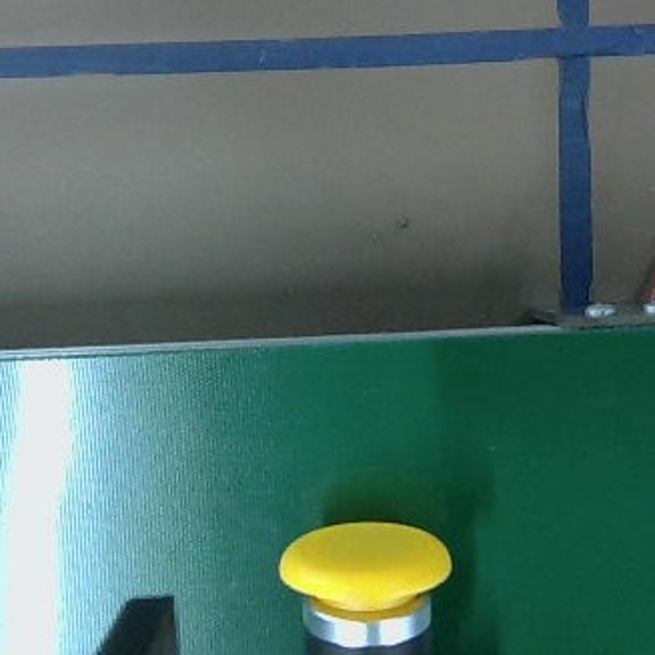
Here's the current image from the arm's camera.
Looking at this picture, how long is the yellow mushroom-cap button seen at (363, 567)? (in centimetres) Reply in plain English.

4.1 cm or so.

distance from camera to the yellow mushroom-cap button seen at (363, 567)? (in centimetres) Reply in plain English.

Roughly 21.7 cm from the viewpoint.

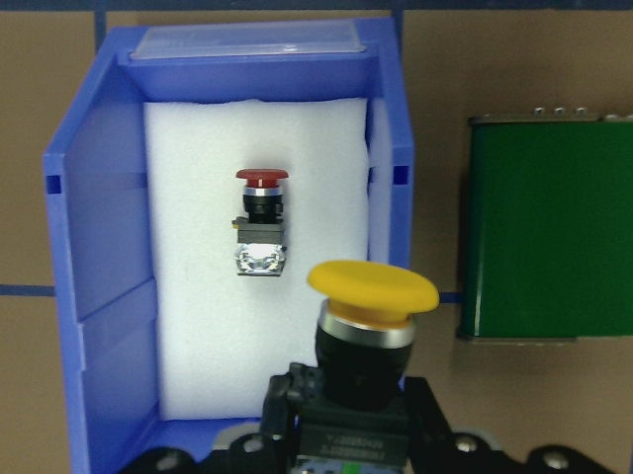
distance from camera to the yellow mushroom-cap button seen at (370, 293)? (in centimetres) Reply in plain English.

Roughly 13.2 cm from the viewpoint.

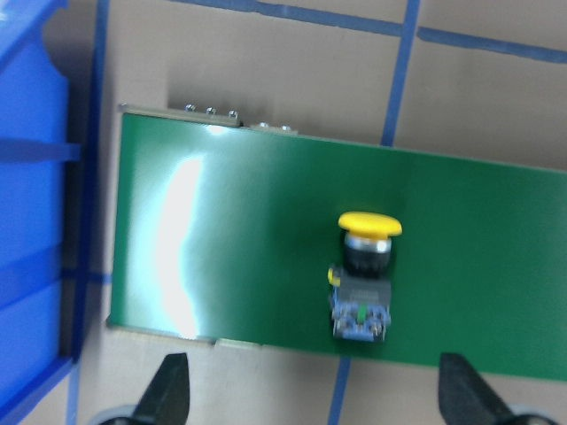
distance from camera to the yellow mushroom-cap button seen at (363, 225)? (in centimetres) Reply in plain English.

Roughly 26.8 cm from the viewpoint.

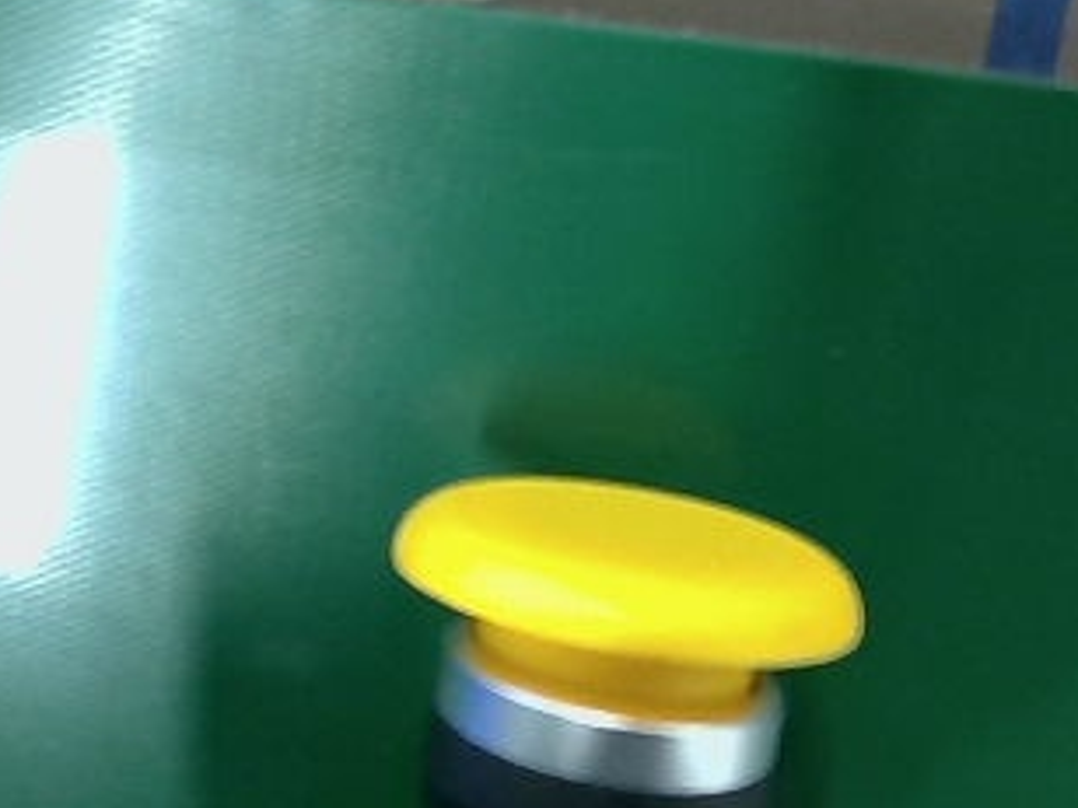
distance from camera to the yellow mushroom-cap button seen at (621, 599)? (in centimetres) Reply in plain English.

Roughly 13.4 cm from the viewpoint.

